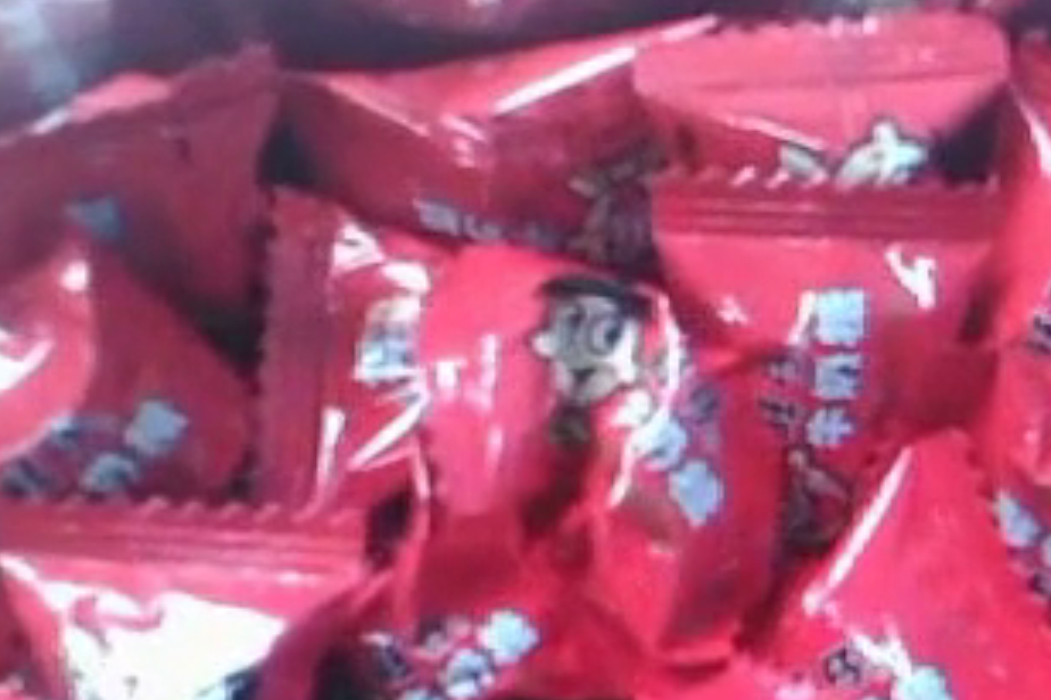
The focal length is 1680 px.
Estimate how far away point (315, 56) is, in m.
0.15
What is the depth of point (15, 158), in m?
0.13
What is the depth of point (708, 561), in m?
0.13
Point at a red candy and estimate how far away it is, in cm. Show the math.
Pixel: (851, 104)
Endpoints: (654, 124), (1003, 85)
Span in the image = √((1003 − 654)² + (124 − 85)²) = 351 px
Physical span ≈ 2.9 cm
Distance = focal length × physical span ÷ span in the image = 1680 × 2.9 ÷ 351 = 13.9 cm
